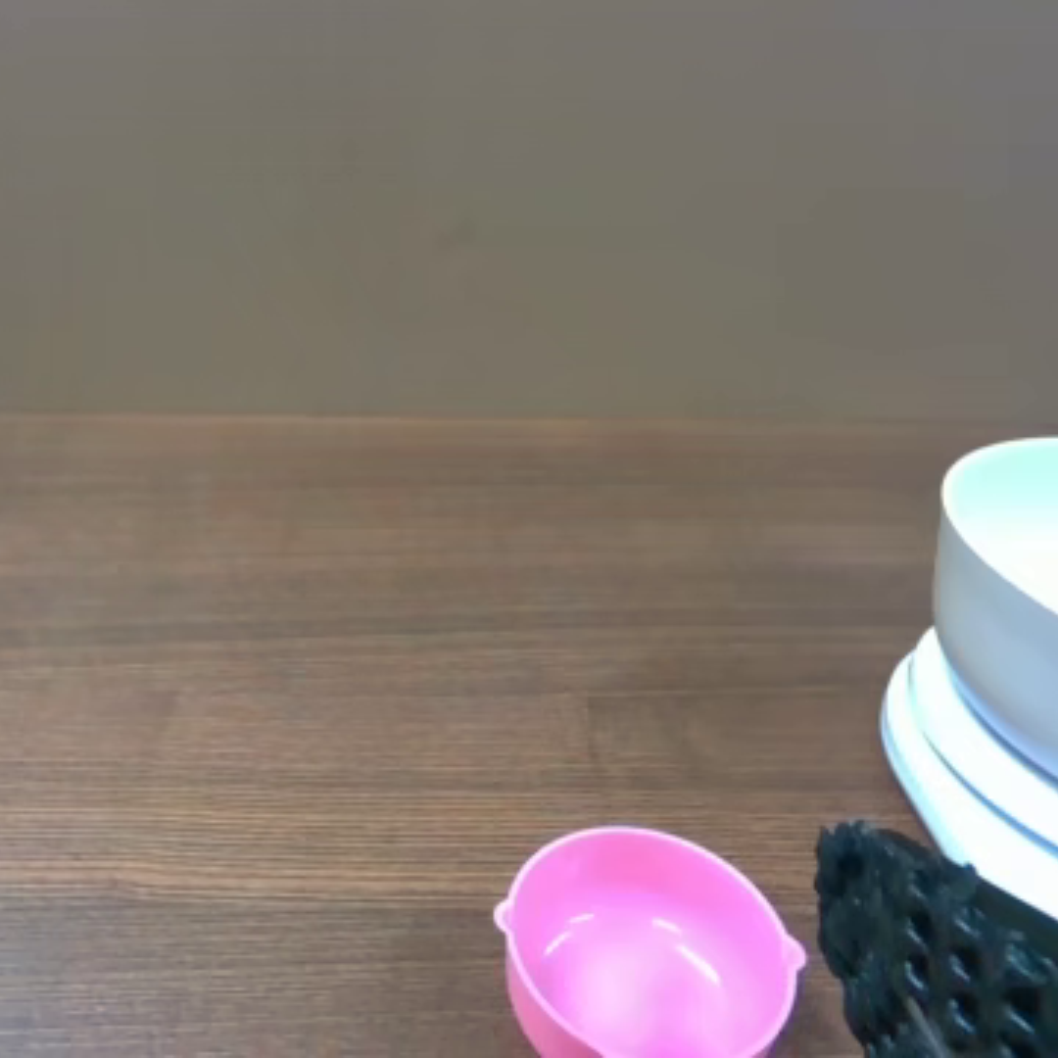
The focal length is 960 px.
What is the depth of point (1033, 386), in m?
0.62
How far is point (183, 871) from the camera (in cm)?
30.7
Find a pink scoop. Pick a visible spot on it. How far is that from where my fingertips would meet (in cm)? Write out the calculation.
Where the fingertips would meet: at (392, 869), depth ≈ 9.5 cm
Pink scoop: at (650, 953), depth ≈ 26.9 cm
Ahead = object depth - fingertip depth = 26.9 - 9.5 = 17.4 cm
Right of the fingertips ≈ 7.1 cm
Down from the fingertips ≈ 8.6 cm
Total distance = √(ahead² + right² + down²) = √(17.4² + 7.1² + 8.6²) = 20.7 cm
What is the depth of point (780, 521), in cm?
51.2
